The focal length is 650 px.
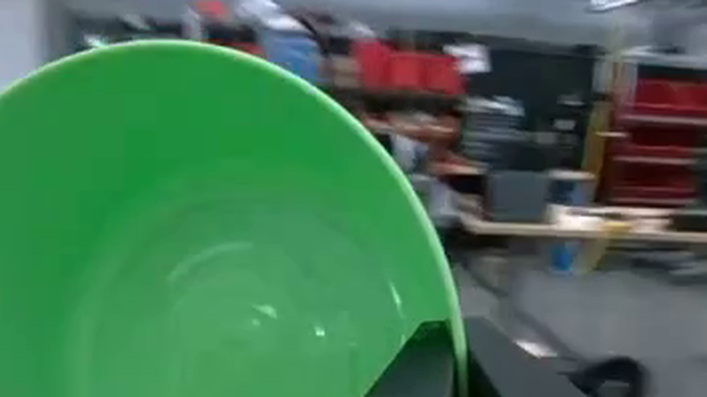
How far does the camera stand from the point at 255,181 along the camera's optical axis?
14.5 centimetres

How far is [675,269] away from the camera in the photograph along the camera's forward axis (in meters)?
4.770

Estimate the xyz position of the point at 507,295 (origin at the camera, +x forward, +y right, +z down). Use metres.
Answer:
(2.657, 0.652, 0.410)

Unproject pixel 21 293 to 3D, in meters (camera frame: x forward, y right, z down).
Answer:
(0.145, -0.074, 0.021)

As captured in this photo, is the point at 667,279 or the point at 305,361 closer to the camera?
the point at 305,361

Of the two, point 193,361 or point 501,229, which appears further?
point 501,229

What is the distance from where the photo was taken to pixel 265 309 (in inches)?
5.82

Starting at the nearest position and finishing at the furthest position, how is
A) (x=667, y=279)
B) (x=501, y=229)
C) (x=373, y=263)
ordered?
1. (x=373, y=263)
2. (x=501, y=229)
3. (x=667, y=279)

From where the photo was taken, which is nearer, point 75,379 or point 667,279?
point 75,379

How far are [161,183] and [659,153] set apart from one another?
5.008 metres

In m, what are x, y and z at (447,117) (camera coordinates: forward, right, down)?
(2.319, 0.342, -0.290)

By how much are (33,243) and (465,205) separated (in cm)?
239.6

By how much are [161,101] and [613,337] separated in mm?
3635

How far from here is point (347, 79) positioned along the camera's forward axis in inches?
87.25

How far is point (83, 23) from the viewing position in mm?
4598

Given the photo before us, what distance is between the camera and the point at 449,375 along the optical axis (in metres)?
0.080

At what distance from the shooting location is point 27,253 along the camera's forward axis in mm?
145

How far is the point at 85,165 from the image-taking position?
0.142 m

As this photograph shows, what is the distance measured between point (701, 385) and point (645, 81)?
2.617 m

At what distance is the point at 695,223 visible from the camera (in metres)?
2.466

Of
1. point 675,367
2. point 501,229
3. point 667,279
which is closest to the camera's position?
point 501,229

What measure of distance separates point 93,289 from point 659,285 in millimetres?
4962
